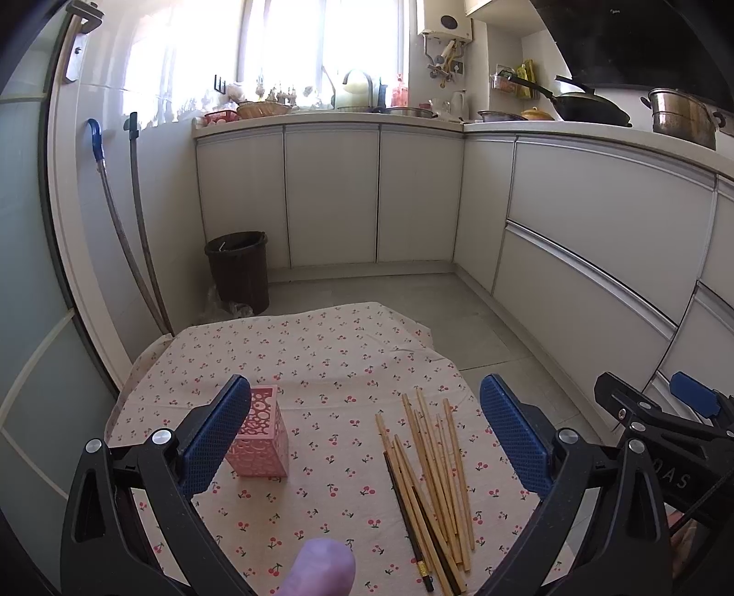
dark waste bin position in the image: (239, 271)
